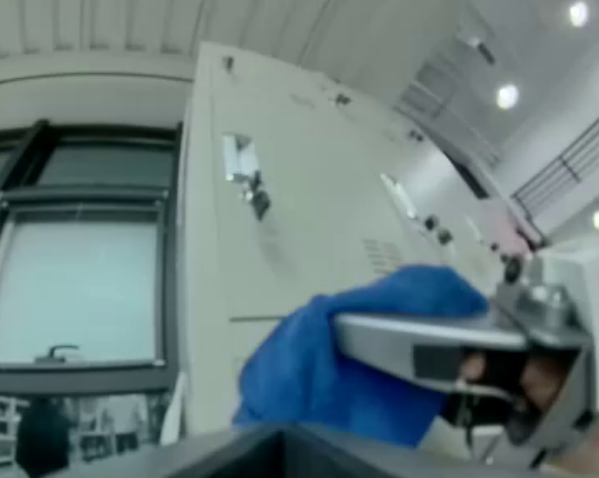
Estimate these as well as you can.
I'd like to know which is nearer the camera: the surface at 96,230 or the cloth at pixel 323,356.

cloth at pixel 323,356

dist the cloth at pixel 323,356 to the surface at 139,245? [inches] Just the number.

44.0

What is the depth value of the surface at 224,161? [inches] Just the number.

11.8

What's the z-distance of the surface at 220,138 from the camera? [inches] Just the number.

13.0

Need depth of the surface at 242,167 from the camera. [inches] Just the number.

12.0

Estimate the camera's range to the surface at 262,235. [inches] Just the number.

9.7

Find the distance between the surface at 139,245 and the camera. [inches] Just the number.

38.9

Give me the depth of the surface at 128,282. [inches] Just the number.

33.8

